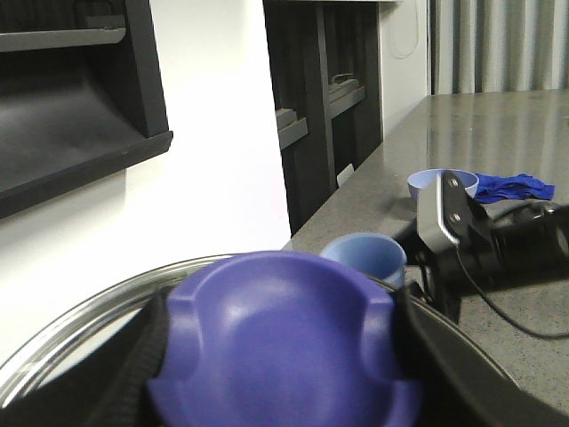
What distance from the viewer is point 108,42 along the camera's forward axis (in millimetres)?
421

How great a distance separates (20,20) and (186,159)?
266 mm

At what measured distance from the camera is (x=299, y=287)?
0.11m

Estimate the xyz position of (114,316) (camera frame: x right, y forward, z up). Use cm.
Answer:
(-7.3, 18.8, -5.2)

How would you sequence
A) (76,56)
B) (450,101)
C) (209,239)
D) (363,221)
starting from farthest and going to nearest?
1. (450,101)
2. (363,221)
3. (209,239)
4. (76,56)

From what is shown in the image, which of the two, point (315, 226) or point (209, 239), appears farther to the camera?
point (315, 226)

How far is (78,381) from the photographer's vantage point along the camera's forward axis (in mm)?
65

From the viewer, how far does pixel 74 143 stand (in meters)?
0.40

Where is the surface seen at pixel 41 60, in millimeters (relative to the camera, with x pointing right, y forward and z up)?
(-222, 399, 121)

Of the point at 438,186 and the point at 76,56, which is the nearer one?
the point at 438,186

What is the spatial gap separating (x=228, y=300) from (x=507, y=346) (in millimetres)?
581

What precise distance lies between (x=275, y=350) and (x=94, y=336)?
11.5 centimetres

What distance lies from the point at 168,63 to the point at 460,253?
16.40 inches

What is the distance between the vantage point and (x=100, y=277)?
19.42 inches

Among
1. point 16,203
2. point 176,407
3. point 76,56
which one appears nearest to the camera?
point 176,407

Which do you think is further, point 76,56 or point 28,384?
point 76,56

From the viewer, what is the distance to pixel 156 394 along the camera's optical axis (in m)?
0.07

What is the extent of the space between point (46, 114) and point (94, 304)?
0.27 m

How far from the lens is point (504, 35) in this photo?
2259 mm

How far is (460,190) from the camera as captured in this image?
363 millimetres

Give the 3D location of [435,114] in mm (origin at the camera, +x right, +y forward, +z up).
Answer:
(682, 1991, 361)

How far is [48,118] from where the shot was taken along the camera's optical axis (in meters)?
0.39

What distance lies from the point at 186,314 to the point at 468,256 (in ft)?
1.08
